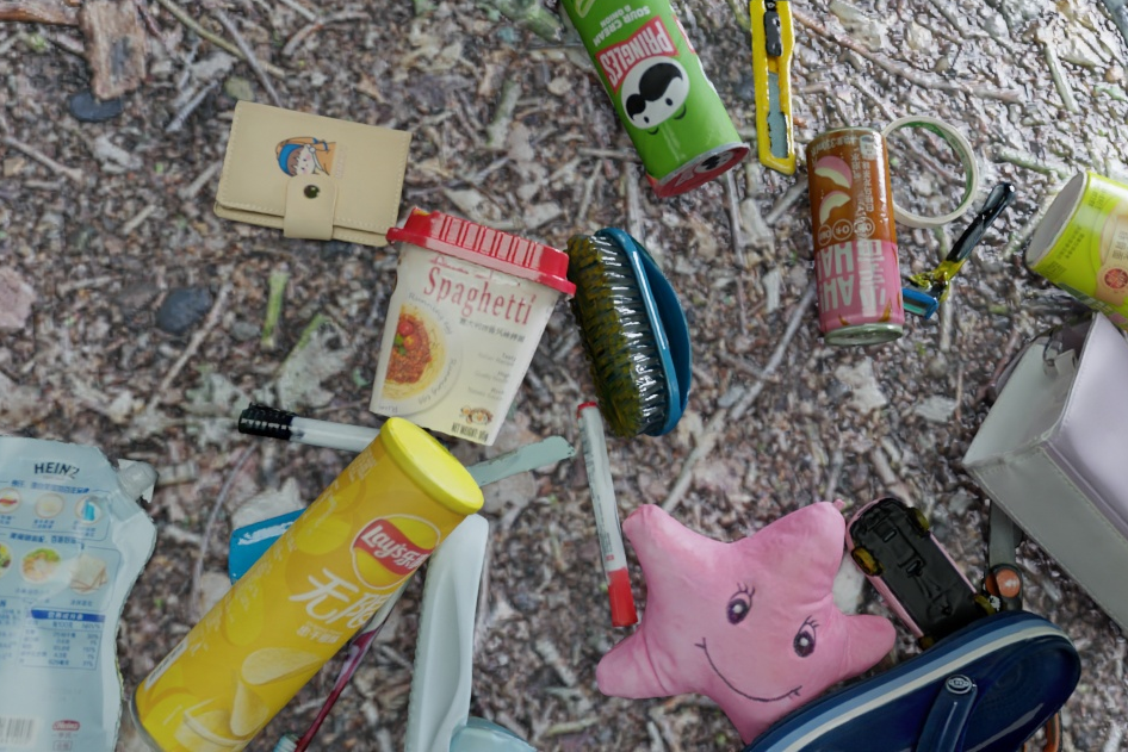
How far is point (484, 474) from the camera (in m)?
0.679
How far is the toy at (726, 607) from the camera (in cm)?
68.2
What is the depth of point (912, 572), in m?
0.713
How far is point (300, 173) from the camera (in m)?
0.707
